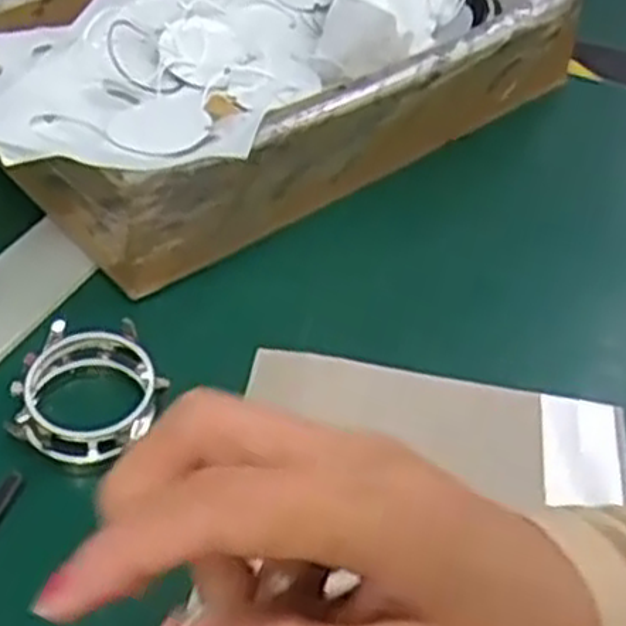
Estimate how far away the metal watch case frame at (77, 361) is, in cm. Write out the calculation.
Opposite edges: (9, 388), (168, 388)
Real span ≈ 5.6 cm
Span in the image = 168 − 9 = 159 px
Focal length ≈ 970 px
Distance from the camera = focal length × real span ÷ span in the image = 970 × 5.6 ÷ 159 = 34.2 cm
